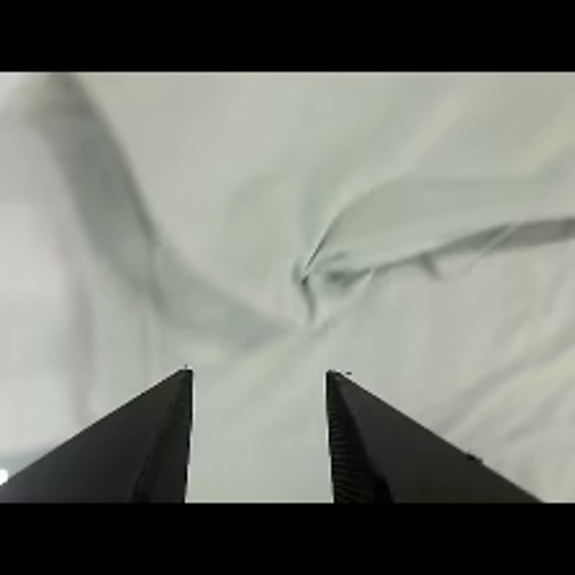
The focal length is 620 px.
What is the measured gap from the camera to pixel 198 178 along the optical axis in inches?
9.56

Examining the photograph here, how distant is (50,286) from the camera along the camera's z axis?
248 mm

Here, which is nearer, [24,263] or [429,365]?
[24,263]

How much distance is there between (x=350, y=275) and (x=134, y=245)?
9.8 centimetres

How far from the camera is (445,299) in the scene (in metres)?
0.303

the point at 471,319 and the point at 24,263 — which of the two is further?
the point at 471,319

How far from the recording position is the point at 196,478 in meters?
0.311

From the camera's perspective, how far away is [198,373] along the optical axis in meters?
0.284

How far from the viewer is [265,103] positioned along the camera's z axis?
236 millimetres

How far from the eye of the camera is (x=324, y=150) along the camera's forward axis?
251 millimetres

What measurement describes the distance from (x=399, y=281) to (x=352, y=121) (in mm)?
81

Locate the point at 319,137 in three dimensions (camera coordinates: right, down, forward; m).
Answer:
(0.021, -0.064, 0.248)

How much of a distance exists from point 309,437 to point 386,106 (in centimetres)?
16.8

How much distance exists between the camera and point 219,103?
0.231 meters

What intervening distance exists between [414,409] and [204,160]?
0.583 feet

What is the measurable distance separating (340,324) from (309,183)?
0.240 feet

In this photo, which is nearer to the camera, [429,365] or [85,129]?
[85,129]

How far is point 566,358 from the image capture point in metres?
0.341

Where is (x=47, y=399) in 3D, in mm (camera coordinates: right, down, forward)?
(-96, 45, 270)

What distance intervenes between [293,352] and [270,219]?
0.069 meters

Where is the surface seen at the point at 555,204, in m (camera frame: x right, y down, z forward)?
(0.137, -0.044, 0.293)
